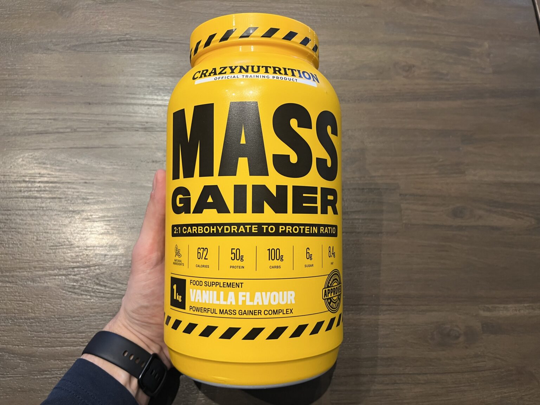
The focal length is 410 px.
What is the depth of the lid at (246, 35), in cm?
31.3
